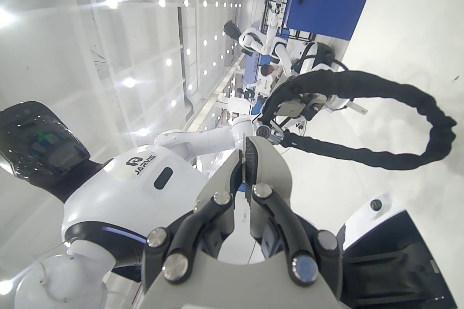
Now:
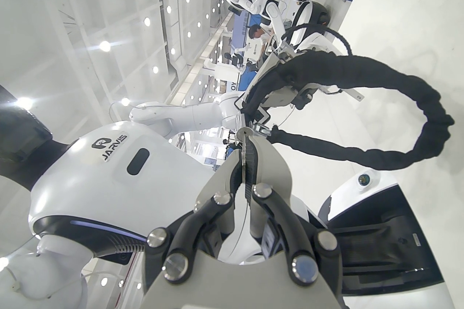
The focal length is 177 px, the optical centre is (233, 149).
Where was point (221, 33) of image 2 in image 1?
[234, 71]
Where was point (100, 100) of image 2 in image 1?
[121, 129]
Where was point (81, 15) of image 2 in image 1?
[111, 55]
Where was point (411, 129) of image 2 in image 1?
[406, 149]
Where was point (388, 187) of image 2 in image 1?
[398, 212]
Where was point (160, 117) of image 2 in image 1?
[179, 142]
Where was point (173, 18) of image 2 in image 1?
[192, 59]
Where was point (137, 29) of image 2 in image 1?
[159, 68]
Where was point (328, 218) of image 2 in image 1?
[343, 247]
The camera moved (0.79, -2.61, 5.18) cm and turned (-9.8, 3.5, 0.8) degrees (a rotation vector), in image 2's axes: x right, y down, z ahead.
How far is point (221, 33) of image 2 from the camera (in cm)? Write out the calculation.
Match in image 1: (234, 71)
Lens distortion: small
Corrected for the turn = (234, 71) rotated by (9.8, -3.5, -0.8) degrees = (221, 31)
Disparity in y = 31 − 33 = -2 px, too small to triangulate
Depth ≈ 625.7 cm
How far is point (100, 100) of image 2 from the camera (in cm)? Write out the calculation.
Match in image 1: (121, 129)
Lens distortion: too large to triangulate
Depth ≈ 339.9 cm
